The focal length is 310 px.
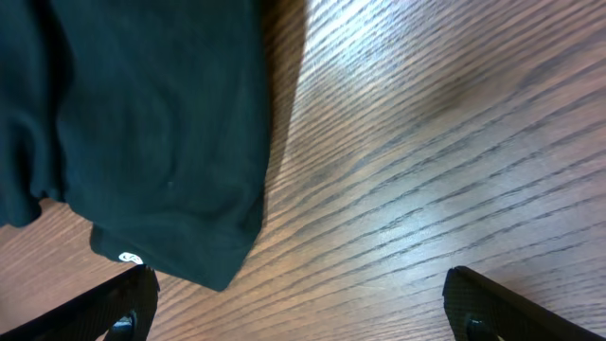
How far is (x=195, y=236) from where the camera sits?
0.666 feet

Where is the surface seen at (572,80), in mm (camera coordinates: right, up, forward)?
(107, 35, 119)

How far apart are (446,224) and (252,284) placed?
0.454 ft

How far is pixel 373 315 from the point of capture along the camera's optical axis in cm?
19.8

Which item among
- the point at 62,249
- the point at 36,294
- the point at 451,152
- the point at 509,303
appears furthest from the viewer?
the point at 36,294

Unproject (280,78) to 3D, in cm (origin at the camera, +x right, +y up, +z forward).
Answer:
(-1.0, 4.6, 15.5)

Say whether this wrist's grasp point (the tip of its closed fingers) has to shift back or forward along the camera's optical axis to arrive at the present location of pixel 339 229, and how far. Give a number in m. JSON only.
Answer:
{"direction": "forward", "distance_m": 0.085}

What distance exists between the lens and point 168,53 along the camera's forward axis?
0.156 meters

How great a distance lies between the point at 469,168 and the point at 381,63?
0.064m

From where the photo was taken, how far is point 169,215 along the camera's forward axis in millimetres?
201

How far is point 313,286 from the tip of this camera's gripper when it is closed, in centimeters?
11.7

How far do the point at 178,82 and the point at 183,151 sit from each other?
4.1 cm

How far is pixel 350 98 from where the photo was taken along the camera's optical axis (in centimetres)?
14.8

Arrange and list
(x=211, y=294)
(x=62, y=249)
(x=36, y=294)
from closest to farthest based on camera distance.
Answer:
(x=211, y=294) < (x=62, y=249) < (x=36, y=294)

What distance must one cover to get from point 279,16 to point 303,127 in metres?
0.054

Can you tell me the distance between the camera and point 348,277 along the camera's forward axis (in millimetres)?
192

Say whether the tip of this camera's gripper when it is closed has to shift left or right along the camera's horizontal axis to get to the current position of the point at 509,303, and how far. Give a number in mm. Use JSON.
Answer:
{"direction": "right", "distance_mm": 47}

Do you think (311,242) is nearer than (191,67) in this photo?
No

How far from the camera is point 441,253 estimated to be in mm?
166

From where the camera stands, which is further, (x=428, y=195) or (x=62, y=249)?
(x=62, y=249)

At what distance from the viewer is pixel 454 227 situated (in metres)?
0.158

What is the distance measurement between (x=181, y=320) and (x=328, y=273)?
0.157m

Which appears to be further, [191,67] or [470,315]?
[191,67]

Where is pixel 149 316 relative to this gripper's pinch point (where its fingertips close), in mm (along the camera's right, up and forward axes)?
(-45, -9, -4)

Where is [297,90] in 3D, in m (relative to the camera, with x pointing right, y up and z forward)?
(-0.001, 0.040, 0.155)

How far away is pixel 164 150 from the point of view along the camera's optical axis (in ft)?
0.607

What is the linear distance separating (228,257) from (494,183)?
16.1cm
